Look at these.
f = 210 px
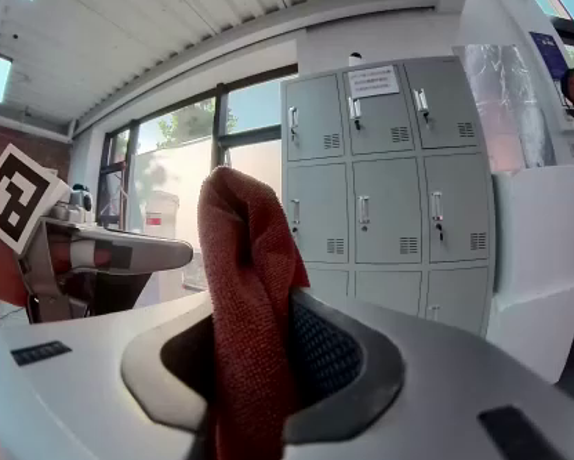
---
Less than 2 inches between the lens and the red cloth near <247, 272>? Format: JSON {"answer": false}
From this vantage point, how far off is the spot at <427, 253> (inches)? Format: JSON {"answer_in": 30.0}
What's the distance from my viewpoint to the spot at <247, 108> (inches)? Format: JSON {"answer_in": 73.5}
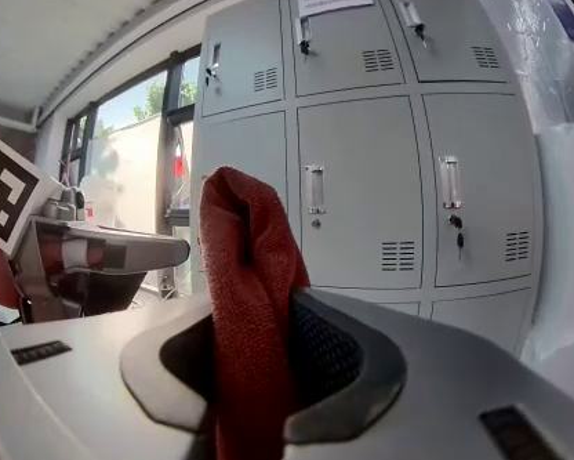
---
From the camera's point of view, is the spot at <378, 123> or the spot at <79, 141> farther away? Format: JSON {"answer": "spot at <79, 141>"}
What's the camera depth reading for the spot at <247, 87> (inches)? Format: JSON {"answer_in": 18.5}
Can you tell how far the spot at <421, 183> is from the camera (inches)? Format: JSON {"answer_in": 15.5}
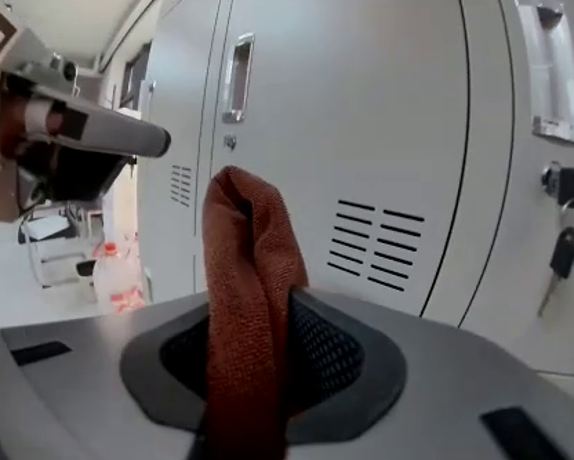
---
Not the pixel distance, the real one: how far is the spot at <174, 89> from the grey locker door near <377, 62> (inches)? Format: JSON {"answer_in": 12.9}
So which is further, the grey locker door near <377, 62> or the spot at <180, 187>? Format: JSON {"answer": "spot at <180, 187>"}
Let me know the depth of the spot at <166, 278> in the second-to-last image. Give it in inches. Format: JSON {"answer_in": 58.1}
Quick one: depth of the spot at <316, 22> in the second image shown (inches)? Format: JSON {"answer_in": 15.4}
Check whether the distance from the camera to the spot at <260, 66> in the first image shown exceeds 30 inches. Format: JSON {"answer": true}
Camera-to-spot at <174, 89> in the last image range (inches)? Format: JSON {"answer_in": 10.8}
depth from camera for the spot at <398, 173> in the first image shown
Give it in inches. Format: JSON {"answer_in": 30.5}
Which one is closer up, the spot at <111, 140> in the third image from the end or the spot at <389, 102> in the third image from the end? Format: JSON {"answer": "spot at <389, 102> in the third image from the end"}
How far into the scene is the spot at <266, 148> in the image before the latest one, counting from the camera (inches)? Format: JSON {"answer_in": 18.7}
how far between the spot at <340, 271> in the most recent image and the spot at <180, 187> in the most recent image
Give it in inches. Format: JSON {"answer_in": 10.6}
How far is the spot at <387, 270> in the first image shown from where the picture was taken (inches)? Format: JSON {"answer_in": 32.2}
